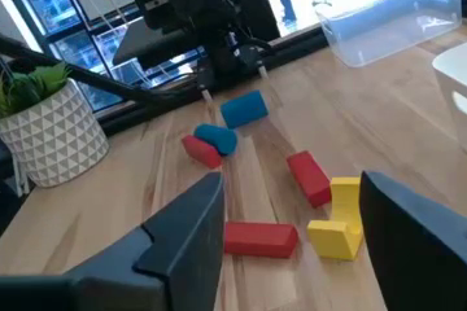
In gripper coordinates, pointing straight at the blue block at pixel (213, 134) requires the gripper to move down.
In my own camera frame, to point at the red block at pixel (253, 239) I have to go down.
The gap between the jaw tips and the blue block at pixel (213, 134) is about 42.5 cm.
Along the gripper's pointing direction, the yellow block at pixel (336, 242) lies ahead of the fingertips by 15.7 cm.
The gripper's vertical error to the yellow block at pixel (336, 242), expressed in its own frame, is 13.7 cm down.
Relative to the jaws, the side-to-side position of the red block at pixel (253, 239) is 1.4 cm left.
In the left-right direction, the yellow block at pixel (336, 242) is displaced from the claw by 4.7 cm right.
